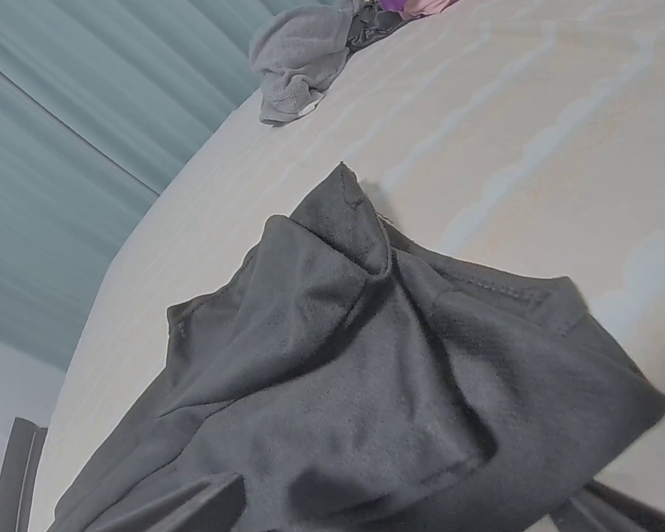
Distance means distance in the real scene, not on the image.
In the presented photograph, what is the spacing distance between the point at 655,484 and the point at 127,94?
1.87 meters

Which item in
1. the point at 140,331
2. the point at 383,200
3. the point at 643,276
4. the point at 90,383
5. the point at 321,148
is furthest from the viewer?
the point at 90,383

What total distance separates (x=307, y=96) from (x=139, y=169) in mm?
1478

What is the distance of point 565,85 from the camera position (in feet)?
0.48

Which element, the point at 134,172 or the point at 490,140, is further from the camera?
the point at 134,172

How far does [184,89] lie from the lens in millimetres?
1410

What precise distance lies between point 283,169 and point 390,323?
0.27 meters

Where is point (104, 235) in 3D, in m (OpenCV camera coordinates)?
(-1.254, -0.197, 1.656)

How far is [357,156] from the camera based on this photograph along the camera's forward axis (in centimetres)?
25.2

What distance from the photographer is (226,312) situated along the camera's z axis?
8.68 inches

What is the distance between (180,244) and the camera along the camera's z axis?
0.49 metres

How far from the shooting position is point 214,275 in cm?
31.1

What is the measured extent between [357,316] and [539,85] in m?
0.17

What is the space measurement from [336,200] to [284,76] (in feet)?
1.10

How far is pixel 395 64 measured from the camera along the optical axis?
33.3cm

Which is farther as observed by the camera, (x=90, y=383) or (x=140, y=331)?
(x=90, y=383)

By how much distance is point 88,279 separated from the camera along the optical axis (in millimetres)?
1750

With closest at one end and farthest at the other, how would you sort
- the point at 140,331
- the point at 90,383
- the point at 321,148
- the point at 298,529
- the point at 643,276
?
the point at 643,276, the point at 298,529, the point at 321,148, the point at 140,331, the point at 90,383

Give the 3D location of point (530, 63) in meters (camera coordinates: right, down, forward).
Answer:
(0.127, -0.142, 0.181)

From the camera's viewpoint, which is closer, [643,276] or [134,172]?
[643,276]

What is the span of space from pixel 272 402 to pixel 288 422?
1.3 centimetres

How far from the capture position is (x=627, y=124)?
0.11 m

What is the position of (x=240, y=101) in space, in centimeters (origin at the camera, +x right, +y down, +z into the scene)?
(-44.7, -78.6, 150.2)
